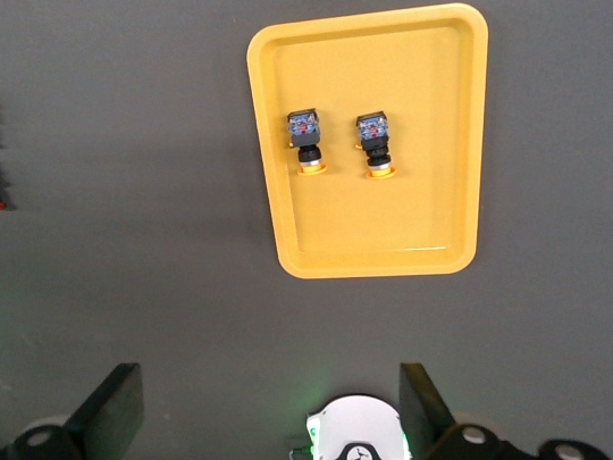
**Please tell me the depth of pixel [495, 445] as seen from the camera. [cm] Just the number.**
10.3

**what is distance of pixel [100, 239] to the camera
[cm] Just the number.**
67.1

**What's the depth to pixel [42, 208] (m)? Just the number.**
0.658

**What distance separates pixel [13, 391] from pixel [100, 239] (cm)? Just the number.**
44.8

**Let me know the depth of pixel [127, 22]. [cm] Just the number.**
52.4

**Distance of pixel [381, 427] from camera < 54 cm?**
No.

